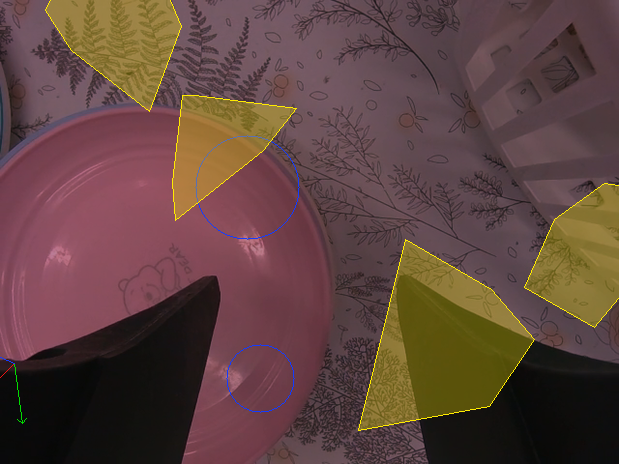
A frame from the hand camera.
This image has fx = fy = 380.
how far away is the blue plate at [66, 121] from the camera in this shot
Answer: The image puts the blue plate at [66, 121] at a depth of 19.6 centimetres.
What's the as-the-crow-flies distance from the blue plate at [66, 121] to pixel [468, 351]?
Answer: The distance separating the blue plate at [66, 121] and pixel [468, 351] is roughly 21.5 centimetres.
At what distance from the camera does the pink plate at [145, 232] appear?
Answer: The z-distance from the camera to the pink plate at [145, 232] is 21.4 centimetres.
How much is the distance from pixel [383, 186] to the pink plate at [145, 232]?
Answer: The 3D distance between pixel [383, 186] and the pink plate at [145, 232] comes to 14.0 centimetres.
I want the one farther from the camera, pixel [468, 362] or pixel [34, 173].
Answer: Between pixel [468, 362] and pixel [34, 173], the more distant from the lens is pixel [34, 173].
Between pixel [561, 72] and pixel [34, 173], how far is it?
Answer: Pixel [561, 72] lies at a distance from pixel [34, 173] of about 29.5 centimetres.
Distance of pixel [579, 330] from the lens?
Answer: From the viewpoint of this photo, pixel [579, 330] is 21.8 centimetres away.
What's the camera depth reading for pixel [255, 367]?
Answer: The depth of pixel [255, 367] is 20.6 centimetres.
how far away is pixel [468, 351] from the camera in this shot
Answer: Pixel [468, 351] is at a depth of 8.3 centimetres.
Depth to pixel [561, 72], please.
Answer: Looking through the camera, pixel [561, 72] is about 20.8 centimetres away.
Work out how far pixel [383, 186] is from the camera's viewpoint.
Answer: The image puts pixel [383, 186] at a depth of 22.6 centimetres.
